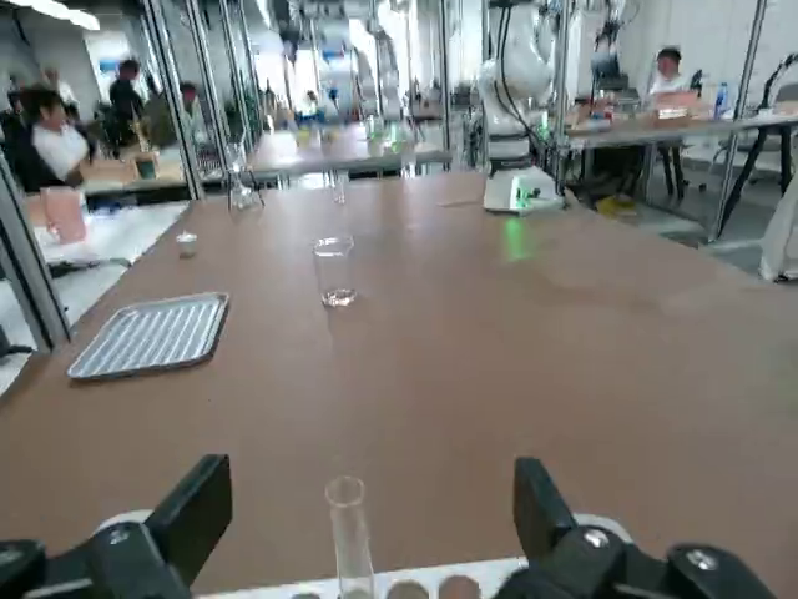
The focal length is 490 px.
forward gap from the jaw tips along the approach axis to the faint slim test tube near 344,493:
3.0 inches
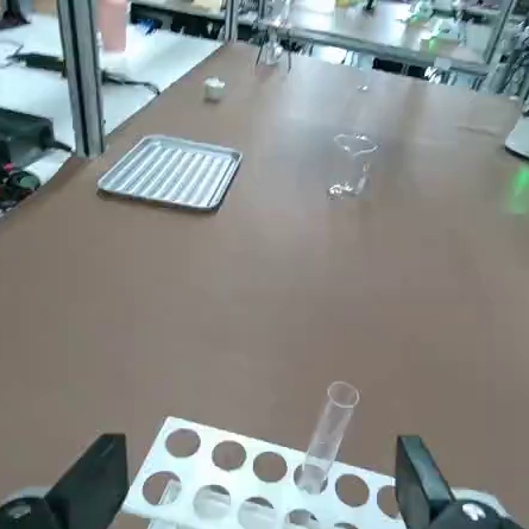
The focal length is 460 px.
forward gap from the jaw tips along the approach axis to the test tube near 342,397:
4.6 inches
